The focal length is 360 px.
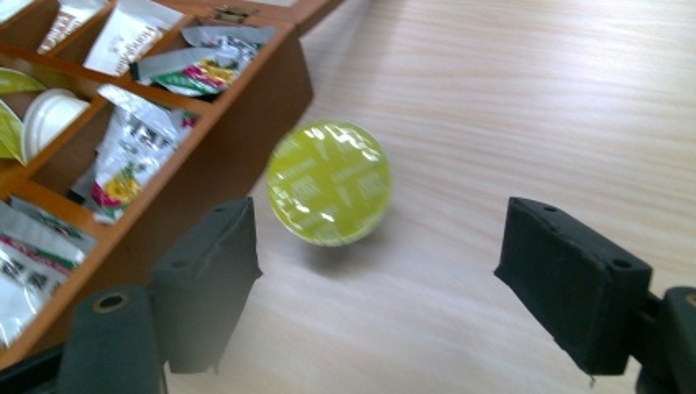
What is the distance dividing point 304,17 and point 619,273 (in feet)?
0.600

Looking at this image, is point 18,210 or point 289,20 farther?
point 289,20

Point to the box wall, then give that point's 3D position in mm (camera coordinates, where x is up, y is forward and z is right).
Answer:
(238, 123), at (34, 168, -51)

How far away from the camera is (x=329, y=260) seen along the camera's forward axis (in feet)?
0.559

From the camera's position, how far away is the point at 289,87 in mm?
196

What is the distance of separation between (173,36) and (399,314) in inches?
7.29

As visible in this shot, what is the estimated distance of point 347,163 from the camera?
0.494 feet

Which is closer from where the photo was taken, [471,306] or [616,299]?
[616,299]

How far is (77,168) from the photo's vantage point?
0.552 feet

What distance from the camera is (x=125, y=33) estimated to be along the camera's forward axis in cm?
21.2

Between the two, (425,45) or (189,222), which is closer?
(189,222)

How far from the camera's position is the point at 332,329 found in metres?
0.154

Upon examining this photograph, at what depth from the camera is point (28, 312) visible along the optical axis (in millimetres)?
135

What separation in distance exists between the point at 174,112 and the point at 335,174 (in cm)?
7.6

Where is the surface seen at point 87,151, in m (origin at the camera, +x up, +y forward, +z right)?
(0.021, 0.170, -0.125)

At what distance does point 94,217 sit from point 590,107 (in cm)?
24.4

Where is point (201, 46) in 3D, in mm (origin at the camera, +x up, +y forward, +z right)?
(84, 200, -82)

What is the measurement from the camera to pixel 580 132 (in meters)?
0.188
